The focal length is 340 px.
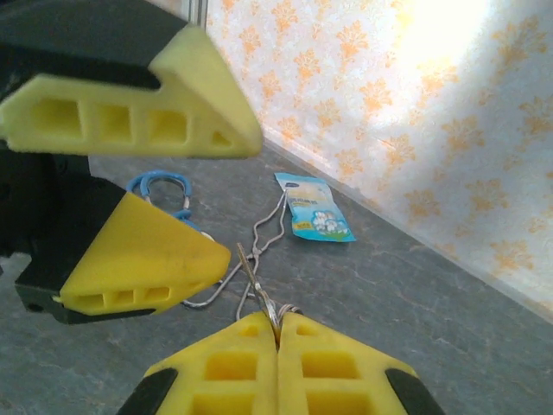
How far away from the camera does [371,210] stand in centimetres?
57.3

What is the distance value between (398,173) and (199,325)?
1.285ft

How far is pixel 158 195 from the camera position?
1.564 ft

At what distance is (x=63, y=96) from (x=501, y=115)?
0.507m

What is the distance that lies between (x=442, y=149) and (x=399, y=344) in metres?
0.291

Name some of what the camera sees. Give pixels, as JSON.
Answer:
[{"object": "blue cord", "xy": [160, 191]}, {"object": "key", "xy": [255, 281]}]

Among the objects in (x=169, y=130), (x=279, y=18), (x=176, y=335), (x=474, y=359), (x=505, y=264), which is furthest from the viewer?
(x=279, y=18)

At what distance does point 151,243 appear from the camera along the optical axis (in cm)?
14.1

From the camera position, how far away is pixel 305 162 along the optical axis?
0.658 metres

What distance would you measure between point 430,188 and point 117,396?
484mm

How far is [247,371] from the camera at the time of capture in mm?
72

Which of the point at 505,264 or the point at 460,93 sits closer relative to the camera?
the point at 460,93

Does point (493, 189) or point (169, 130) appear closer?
point (169, 130)

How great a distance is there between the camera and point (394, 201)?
1.885 ft

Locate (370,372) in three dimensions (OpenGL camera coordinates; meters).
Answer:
(0.017, -0.031, -0.063)

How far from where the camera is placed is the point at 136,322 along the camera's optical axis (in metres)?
0.324

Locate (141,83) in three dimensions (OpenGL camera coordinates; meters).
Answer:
(-0.031, 0.027, -0.075)

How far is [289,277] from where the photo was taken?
0.409 meters
